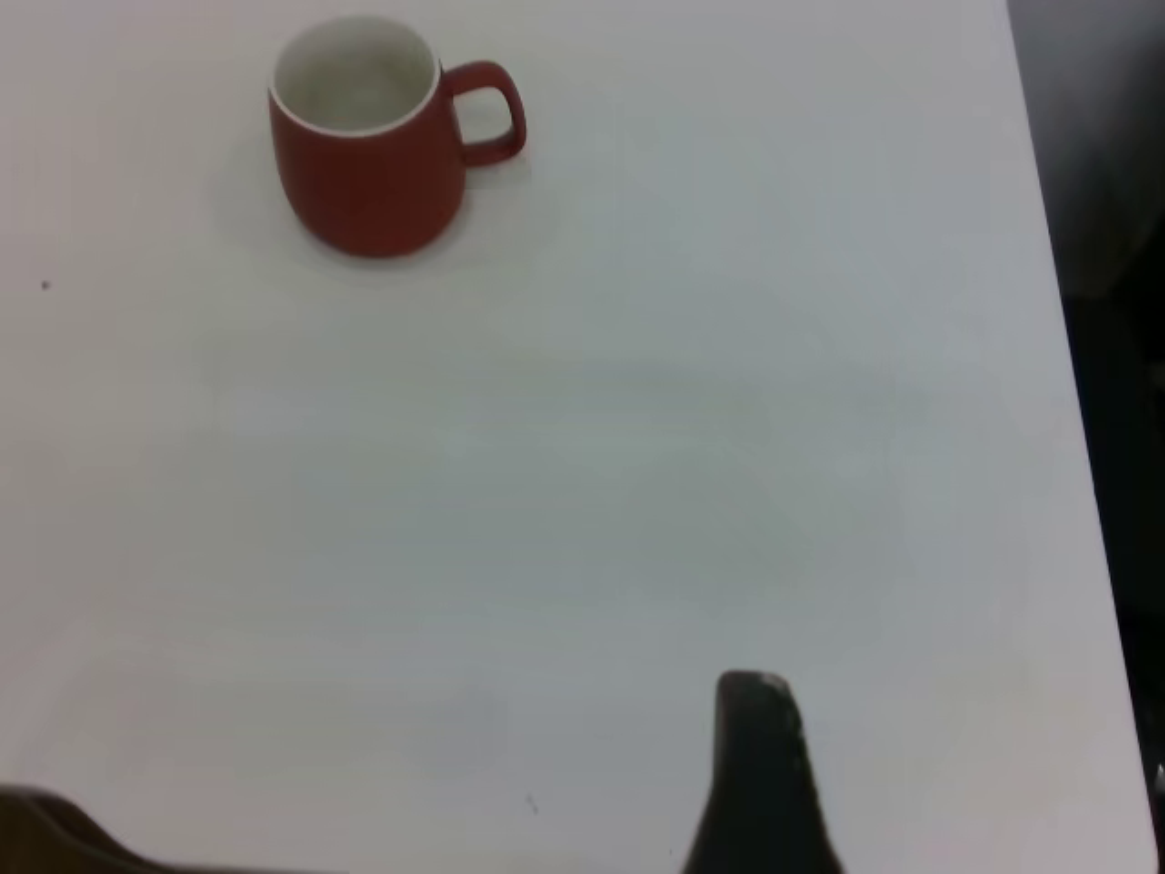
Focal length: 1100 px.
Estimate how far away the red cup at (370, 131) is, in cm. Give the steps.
Real size ≈ 10.4 cm
Endpoints: (295, 210), (437, 62)
Size in pixels = √((437 − 295)² + (210 − 62)²) = 205 px
Depth = focal length × real size / size in pixels = 1100 × 10.4 / 205 = 55.8 cm
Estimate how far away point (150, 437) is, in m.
0.522
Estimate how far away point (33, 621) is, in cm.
47.8
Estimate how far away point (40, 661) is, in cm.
47.0
